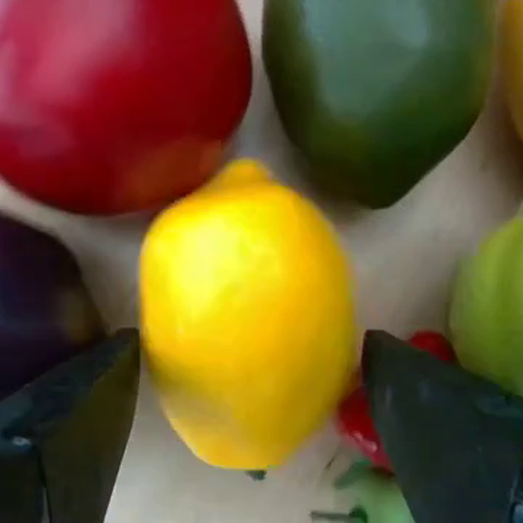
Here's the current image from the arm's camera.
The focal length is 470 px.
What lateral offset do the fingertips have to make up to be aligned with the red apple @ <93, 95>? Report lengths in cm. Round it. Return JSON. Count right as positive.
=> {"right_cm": -3}
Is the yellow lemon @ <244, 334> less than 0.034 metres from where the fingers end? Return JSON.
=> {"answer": true}
